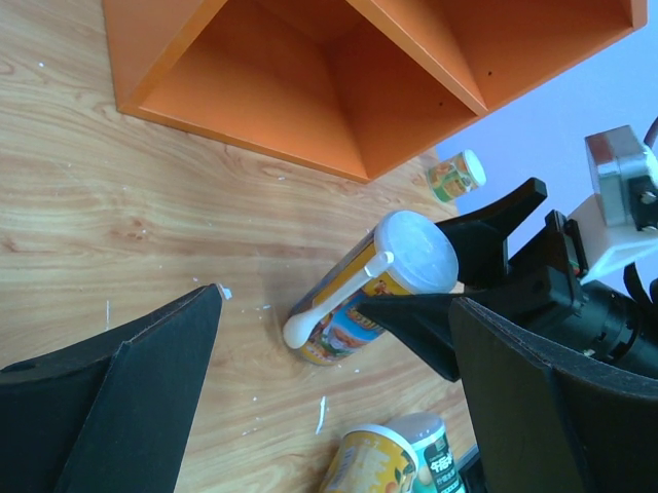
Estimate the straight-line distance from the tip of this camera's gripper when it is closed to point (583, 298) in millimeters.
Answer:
139

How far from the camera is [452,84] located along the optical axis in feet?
1.286

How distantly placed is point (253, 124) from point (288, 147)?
0.048 meters

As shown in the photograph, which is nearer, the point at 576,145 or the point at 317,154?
the point at 317,154

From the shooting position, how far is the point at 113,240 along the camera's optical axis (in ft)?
0.888

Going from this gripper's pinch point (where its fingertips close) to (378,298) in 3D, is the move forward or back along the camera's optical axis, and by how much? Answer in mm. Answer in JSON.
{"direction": "forward", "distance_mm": 112}

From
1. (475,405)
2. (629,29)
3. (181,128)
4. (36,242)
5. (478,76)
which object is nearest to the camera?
(475,405)

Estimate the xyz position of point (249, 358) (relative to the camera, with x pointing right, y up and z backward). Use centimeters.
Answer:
(-6.8, -8.7, -31.9)

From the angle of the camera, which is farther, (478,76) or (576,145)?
(576,145)

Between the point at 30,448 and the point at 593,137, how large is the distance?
265 millimetres

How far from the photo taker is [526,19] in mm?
437

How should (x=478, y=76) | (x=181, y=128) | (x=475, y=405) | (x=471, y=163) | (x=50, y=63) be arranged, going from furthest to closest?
(x=471, y=163) > (x=478, y=76) > (x=181, y=128) > (x=50, y=63) > (x=475, y=405)

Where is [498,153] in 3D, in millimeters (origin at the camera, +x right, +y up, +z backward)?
(352, 209, -863)

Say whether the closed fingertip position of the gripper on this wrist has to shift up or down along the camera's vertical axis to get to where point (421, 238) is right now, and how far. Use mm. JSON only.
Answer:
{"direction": "up", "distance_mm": 26}

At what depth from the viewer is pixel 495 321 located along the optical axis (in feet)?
0.368

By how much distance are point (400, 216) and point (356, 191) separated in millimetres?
286

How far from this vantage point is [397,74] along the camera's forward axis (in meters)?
0.542

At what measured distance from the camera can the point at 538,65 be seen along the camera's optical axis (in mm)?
430

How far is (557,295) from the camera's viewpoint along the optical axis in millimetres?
197

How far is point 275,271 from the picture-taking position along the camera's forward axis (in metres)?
0.376

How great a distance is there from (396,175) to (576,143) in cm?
38.9

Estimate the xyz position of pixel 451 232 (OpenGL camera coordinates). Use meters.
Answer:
(0.086, 0.013, -0.296)

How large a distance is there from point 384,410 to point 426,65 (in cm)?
34.1

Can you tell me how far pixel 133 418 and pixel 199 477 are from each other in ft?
0.669

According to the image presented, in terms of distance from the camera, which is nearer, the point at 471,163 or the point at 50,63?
the point at 50,63

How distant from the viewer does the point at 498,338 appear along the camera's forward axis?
0.102 m

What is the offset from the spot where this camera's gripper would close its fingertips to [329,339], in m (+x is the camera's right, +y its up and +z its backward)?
(-0.004, -0.050, -0.160)
